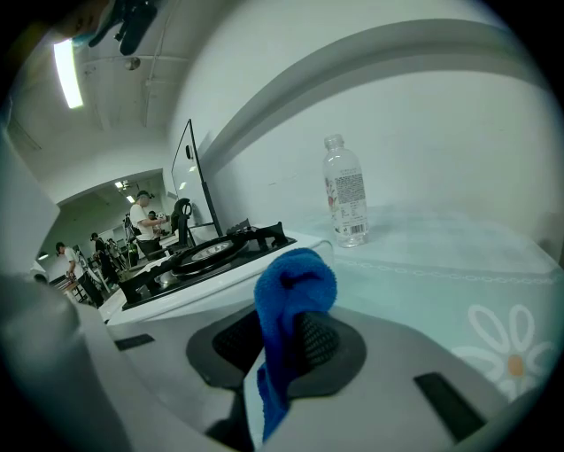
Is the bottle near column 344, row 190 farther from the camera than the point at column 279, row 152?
no
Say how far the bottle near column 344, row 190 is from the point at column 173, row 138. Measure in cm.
That's roughly 275.4 cm.
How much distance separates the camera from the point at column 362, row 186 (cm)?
23.6 cm or so.
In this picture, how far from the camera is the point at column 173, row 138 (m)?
Somewhere near 1.623 m.
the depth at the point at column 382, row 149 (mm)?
That's 437 mm.
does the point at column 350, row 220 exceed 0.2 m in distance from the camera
yes
